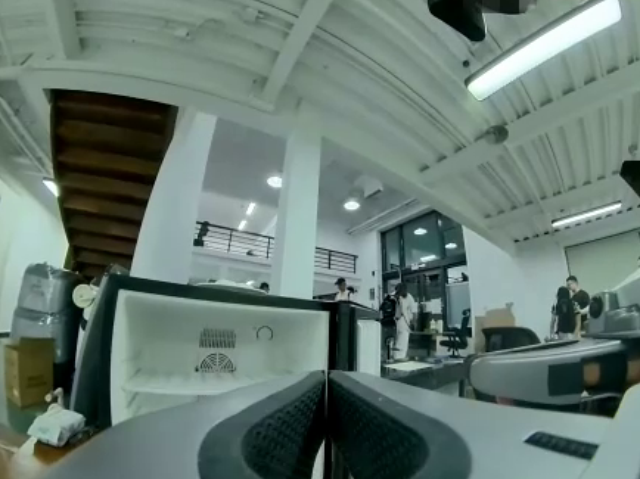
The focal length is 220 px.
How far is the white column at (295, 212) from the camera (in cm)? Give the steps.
True span ≈ 26.8 cm
Endpoints: (278, 211), (318, 214)
Apparent span = √((318 - 278)² + (214 - 211)²) = 40 px
Depth = focal length × true span / apparent span = 220 × 26.8 / 40 = 147.4 cm
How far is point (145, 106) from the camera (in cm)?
133.5
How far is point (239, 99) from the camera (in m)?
1.383
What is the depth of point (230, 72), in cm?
133.5
